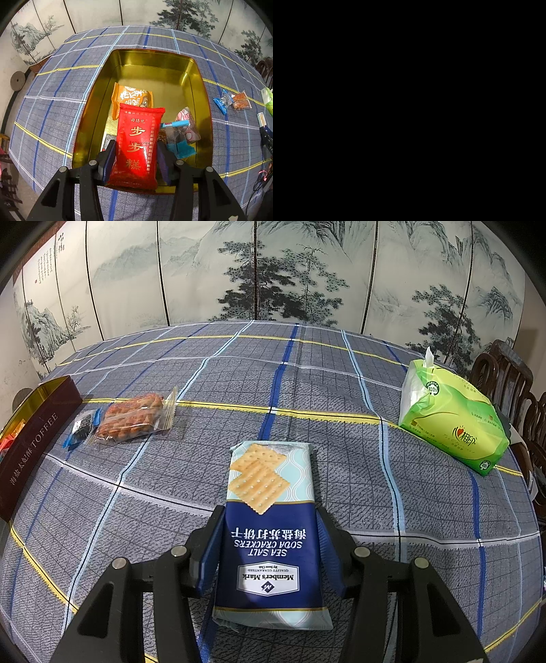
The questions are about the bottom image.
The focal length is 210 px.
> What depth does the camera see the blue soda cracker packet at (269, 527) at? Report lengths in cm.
11 cm
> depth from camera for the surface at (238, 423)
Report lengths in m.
0.18 m
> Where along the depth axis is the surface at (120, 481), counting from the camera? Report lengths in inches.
5 in
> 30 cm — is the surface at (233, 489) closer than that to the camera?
yes
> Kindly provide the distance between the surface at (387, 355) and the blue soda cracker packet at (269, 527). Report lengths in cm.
39 cm
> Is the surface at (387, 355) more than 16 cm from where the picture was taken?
yes
